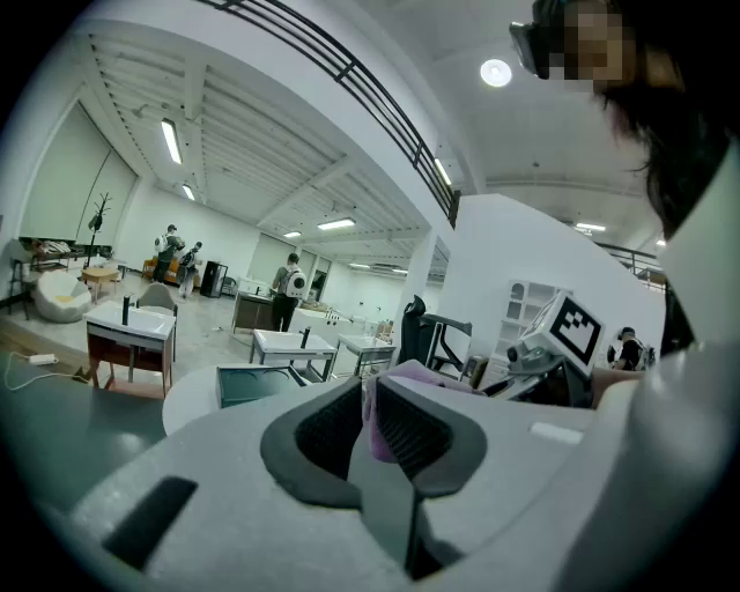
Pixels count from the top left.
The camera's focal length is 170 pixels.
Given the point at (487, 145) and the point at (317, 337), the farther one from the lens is the point at (487, 145).
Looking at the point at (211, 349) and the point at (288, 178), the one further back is the point at (288, 178).
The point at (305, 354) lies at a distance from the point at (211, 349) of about 177cm.
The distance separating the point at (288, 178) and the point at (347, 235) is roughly 221cm.
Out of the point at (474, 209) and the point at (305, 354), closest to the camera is the point at (305, 354).
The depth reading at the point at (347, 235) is 456cm.
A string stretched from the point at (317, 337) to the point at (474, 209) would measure 366cm.
